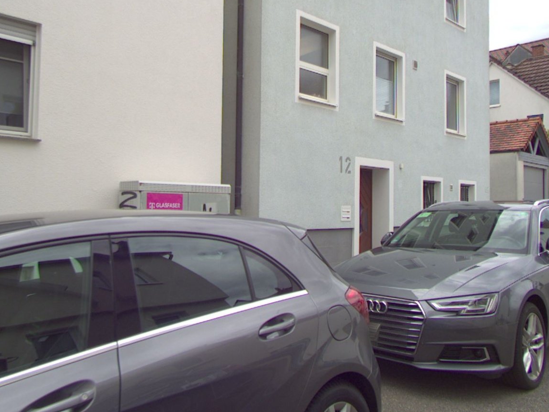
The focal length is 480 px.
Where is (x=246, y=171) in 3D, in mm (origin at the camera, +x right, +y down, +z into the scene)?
(-480, -548, 7812)

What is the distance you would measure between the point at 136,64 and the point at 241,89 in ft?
7.17

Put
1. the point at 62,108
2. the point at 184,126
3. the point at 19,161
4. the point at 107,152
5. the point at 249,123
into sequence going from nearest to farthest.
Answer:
the point at 19,161 → the point at 62,108 → the point at 107,152 → the point at 184,126 → the point at 249,123

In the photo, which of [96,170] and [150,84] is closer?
[96,170]

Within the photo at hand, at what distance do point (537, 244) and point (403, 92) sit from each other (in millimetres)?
6639

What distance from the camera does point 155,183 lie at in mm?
5533

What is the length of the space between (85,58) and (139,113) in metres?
0.93

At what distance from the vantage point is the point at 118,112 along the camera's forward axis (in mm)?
5770

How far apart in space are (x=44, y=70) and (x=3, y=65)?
1.41 feet

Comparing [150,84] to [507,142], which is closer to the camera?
[150,84]

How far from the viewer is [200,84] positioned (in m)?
6.70

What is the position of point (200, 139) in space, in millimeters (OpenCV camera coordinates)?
(-1078, -913, 6730)

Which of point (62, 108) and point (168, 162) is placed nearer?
point (62, 108)

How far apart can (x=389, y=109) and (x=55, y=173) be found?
294 inches

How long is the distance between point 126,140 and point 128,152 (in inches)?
5.9

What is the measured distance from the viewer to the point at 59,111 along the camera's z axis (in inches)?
206

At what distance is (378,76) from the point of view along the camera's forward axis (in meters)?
10.3

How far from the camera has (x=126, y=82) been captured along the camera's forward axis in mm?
5843

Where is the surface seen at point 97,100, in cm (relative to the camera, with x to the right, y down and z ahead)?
(-217, -123, 555)

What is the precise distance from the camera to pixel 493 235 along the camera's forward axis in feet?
22.4

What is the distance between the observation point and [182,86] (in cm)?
649

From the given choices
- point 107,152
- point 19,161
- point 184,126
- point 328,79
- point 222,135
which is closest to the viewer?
point 19,161

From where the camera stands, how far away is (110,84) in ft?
18.7
